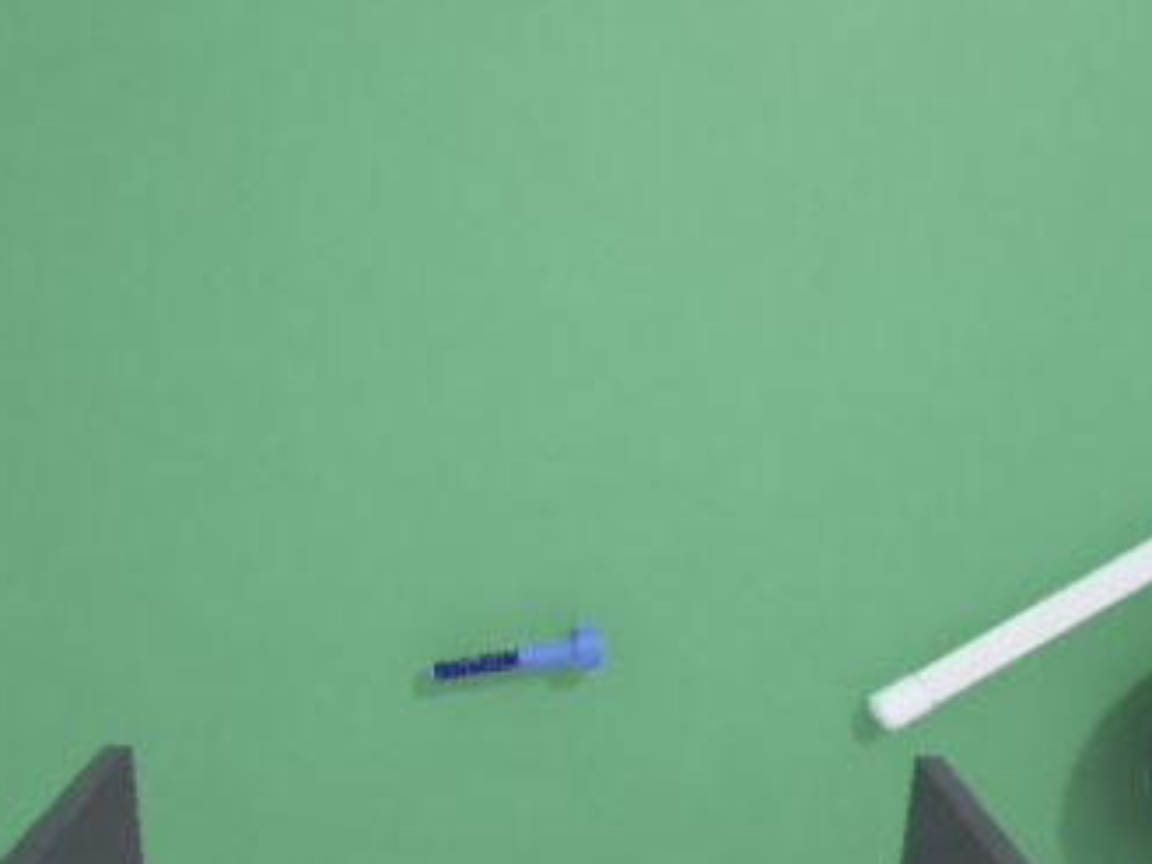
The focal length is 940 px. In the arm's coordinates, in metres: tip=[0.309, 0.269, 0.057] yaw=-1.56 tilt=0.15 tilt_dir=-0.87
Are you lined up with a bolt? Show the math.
Bolt: pixel (530, 655)
Where the gripper would land: (479, 597)
Error right in the picture ≈ 0.013 m
Error up in the picture ≈ -0.013 m
Picture right, in the arm's axes = (cos(yaw), sin(yaw)) = (cos(-1.56), sin(-1.56)) = (0.011, -1.000)
Picture up, in the arm's axes = (-sin(yaw), cos(yaw)) = (1.000, 0.011)
Move = error right × picture right + error up × picture up = 0.013 × (0.011, -1.000) + (-0.013) × (1.000, 0.011) = (-0.013, -0.013) m
Target = tip + move = (0.309, 0.269) + (-0.013, -0.013) = (0.296, 0.256) m
Distance to move = √((-0.013)² + (-0.013)²) = 0.018 m
Lined up (within 0.02 m)? 0.018 < 0.02, so yes
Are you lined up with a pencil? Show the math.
Pencil: pixel (1080, 599)
Where the gripper would land: (479, 597)
Error right in the picture ≈ 0.158 m
Error up in the picture ≈ -0.001 m
Picture right, in the arm's axes = (cos(yaw), sin(yaw)) = (cos(-1.56), sin(-1.56)) = (0.011, -1.000)
Picture up, in the arm's axes = (-sin(yaw), cos(yaw)) = (1.000, 0.011)
Move = error right × picture right + error up × picture up = 0.158 × (0.011, -1.000) + (-0.001) × (1.000, 0.011) = (0.001, -0.158) m
Target = tip + move = (0.309, 0.269) + (0.001, -0.158) = (0.310, 0.111) m
Distance to move = √(0.001² + (-0.158)²) = 0.158 m
Lined up (within 0.02 m)? 0.158 ≥ 0.02, so no
